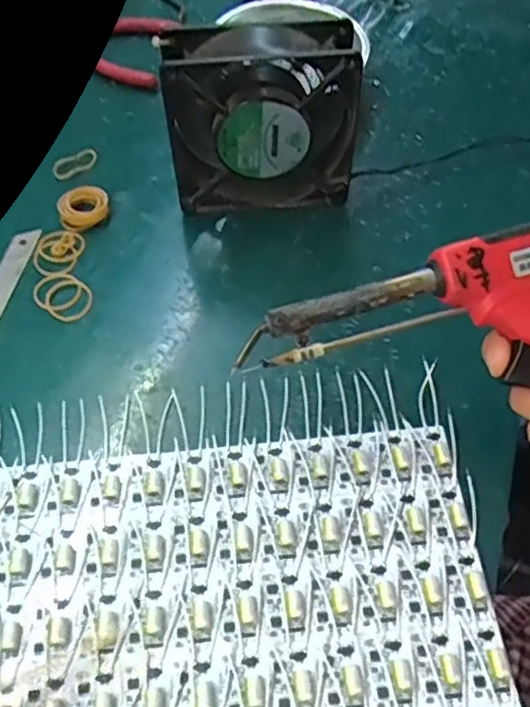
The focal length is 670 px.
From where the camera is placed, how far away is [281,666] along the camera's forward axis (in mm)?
316

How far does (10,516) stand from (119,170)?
268 millimetres

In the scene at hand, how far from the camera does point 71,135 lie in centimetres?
52.0

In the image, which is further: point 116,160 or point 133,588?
point 116,160

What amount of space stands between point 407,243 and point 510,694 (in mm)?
282

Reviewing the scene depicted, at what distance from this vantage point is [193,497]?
0.362 meters

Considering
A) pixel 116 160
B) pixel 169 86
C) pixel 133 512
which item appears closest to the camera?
pixel 133 512

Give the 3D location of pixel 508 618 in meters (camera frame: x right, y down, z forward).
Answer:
(0.159, 0.172, 0.440)

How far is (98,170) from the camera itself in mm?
503

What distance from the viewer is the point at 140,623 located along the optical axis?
1.072 ft

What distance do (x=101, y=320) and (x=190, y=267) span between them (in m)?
0.072

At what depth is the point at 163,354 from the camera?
41.7 centimetres

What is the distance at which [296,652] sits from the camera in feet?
1.047

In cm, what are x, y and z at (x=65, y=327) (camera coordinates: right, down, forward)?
(-12.7, -1.6, 42.8)

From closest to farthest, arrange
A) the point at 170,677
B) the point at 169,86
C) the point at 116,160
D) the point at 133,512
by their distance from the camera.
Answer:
the point at 170,677
the point at 133,512
the point at 169,86
the point at 116,160

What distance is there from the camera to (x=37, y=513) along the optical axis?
0.358 m

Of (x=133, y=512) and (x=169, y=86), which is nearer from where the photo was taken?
(x=133, y=512)

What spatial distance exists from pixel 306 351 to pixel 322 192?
189 millimetres

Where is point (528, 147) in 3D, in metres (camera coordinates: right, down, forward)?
(0.205, -0.160, 0.514)

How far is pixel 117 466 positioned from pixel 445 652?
19.2 centimetres

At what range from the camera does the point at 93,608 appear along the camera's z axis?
33.1cm

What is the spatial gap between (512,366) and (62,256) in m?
0.298

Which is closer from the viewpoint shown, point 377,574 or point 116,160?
point 377,574
